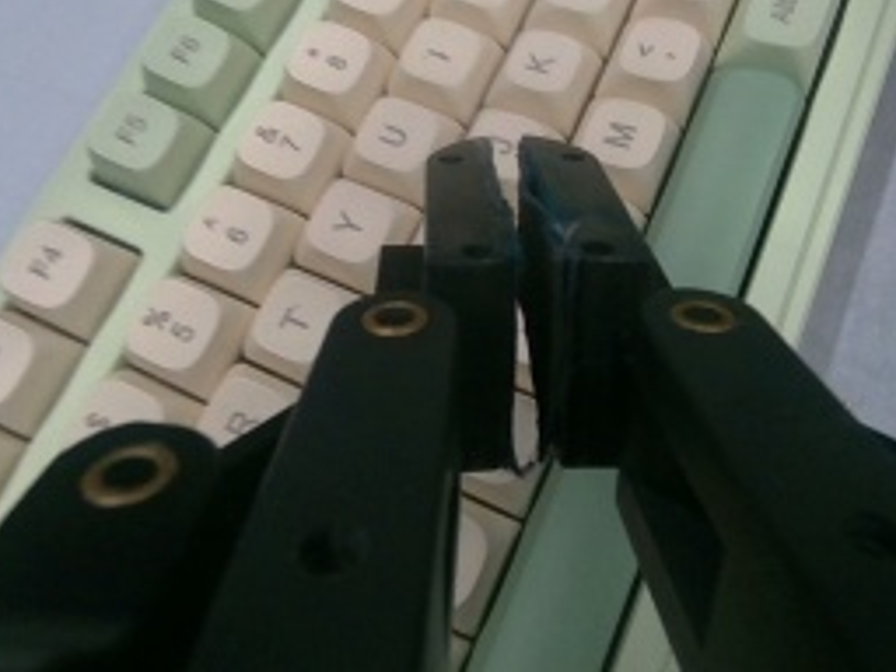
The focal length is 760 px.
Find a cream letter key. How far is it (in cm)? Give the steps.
Location: (302, 148)
Opposite edges: (247, 137), (334, 174)
Span in pixels = √((334 − 247)² + (174 − 137)²) = 95 px
Real span ≈ 1.7 cm
Distance from the camera = focal length × real span / span in pixels = 760 × 1.7 / 95 = 13.6 cm
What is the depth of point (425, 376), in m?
0.070
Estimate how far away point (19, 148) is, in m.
0.195
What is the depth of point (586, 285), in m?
0.083
